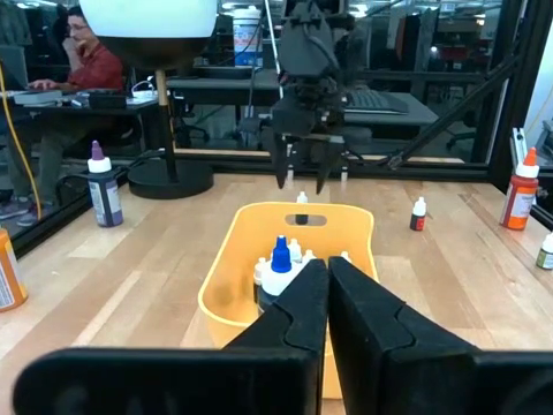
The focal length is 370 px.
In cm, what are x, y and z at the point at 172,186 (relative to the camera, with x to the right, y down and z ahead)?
(-17.6, -3.6, 64.3)

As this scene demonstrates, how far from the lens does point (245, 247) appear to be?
40.6cm

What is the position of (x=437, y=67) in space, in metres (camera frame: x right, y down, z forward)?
(1.540, -1.340, 3.491)

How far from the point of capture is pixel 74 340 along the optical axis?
33.6 cm

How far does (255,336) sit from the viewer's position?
6.1 centimetres

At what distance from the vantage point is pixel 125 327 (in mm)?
351

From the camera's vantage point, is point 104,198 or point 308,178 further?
point 308,178

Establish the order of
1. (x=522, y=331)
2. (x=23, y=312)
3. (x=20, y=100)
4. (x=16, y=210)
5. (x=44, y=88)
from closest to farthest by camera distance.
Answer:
(x=522, y=331) → (x=23, y=312) → (x=20, y=100) → (x=44, y=88) → (x=16, y=210)

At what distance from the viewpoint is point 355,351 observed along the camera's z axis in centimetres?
7.3

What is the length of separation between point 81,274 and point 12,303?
7.3 centimetres

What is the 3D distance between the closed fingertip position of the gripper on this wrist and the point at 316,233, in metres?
0.32

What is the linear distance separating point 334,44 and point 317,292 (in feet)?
1.40

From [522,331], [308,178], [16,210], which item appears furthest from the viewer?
[16,210]

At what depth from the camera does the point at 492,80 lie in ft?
2.19

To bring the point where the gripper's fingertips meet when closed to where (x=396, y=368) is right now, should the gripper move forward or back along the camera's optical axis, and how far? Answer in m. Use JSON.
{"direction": "back", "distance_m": 0.055}

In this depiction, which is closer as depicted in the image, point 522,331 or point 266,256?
point 522,331

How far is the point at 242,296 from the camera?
37.4 centimetres

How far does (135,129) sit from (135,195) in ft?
6.28

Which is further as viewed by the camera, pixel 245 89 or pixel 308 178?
pixel 245 89

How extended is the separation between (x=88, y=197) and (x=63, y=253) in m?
0.16

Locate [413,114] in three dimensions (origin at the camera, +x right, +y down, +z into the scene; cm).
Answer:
(42.0, -28.5, 112.6)

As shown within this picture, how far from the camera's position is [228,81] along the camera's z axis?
1103mm

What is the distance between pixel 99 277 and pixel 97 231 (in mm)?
127

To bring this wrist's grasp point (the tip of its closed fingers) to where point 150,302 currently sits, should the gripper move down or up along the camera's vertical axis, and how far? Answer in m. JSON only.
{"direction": "down", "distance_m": 0.077}

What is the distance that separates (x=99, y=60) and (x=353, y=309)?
7.956 feet

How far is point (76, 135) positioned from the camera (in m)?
2.18

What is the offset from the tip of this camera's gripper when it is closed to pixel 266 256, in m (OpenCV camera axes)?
(-0.026, 0.037, 0.326)
